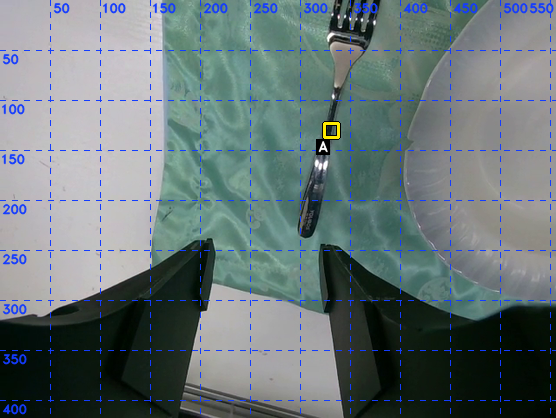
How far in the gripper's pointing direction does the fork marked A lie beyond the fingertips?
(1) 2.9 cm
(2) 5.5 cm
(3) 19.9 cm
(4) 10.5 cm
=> (4) 10.5 cm
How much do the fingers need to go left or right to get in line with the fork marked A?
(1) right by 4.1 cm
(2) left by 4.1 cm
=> (1) right by 4.1 cm
